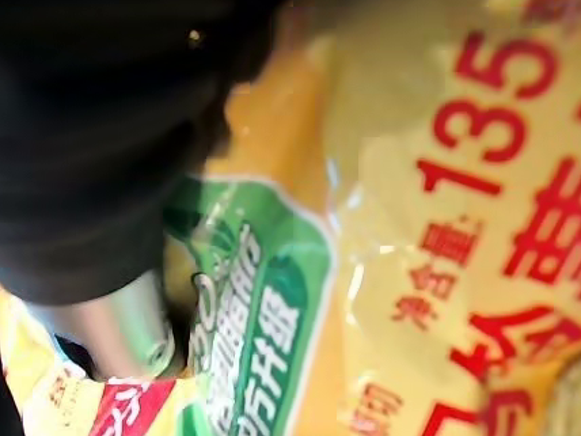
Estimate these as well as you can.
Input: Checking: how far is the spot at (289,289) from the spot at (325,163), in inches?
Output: 0.7 inches.
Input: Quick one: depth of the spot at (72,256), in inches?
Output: 2.5 inches.
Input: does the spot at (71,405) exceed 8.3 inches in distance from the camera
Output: No.
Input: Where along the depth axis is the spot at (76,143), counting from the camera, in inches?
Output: 2.0 inches.
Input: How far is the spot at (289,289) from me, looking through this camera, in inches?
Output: 2.4 inches.
